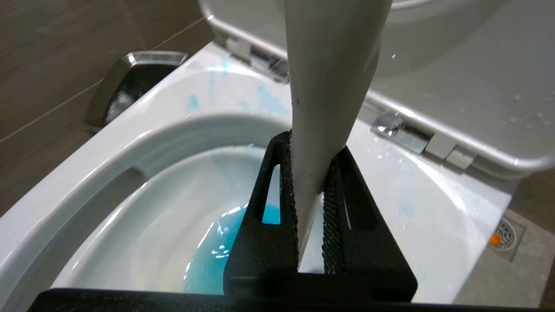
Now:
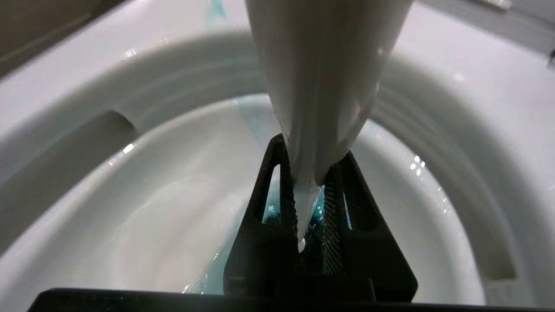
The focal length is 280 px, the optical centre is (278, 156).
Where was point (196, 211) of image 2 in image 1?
[187, 228]
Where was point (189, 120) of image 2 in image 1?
[179, 166]
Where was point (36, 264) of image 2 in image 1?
[86, 268]
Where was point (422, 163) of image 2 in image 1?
hidden
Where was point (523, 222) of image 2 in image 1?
hidden
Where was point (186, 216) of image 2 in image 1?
[180, 231]
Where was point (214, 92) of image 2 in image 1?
[195, 147]
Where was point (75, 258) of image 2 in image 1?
[109, 264]
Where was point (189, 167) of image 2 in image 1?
[181, 197]
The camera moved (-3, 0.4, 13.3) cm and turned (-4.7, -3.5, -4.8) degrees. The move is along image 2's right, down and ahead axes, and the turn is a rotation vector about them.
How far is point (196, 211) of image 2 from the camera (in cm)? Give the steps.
In image 1: (187, 228)
Lens distortion: small
Without the rotation = (187, 228) rotated by (4.7, 3.5, 4.8) degrees = (202, 196)
Disparity in y = 196 − 211 = -15 px
Pixels from centre = 196 − 156 = 40 px
Depth = (focal length × move down − pixels from centre × move ahead) / disparity = (280 × 0.4 − 40 × 13.3) / (-15) = (112 − 532) / (-15) = -420 / (-15) = 28.0 cm
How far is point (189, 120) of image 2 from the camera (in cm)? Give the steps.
In image 1: (179, 166)
Lens distortion: small
Without the rotation = (179, 166) rotated by (4.7, 3.5, 4.8) degrees = (198, 136)
Disparity in y = 136 − 120 = 16 px
Pixels from centre = 136 − 156 = -20 px
Depth = (focal length × move down − pixels from centre × move ahead) / disparity = (280 × 0.4 − (-20) × 13.3) / 16 = (112 − (-266)) / 16 = 378 / 16 = 23.6 cm
